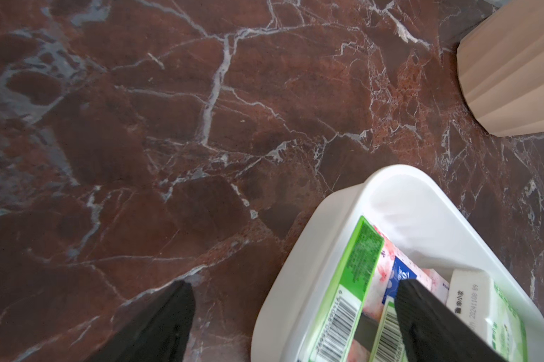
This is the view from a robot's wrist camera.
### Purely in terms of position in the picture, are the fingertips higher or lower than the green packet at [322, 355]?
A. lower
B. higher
B

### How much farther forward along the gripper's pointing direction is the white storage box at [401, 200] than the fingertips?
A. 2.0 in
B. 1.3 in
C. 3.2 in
C

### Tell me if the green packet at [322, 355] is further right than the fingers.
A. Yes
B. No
A

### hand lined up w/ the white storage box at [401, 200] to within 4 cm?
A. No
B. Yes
A

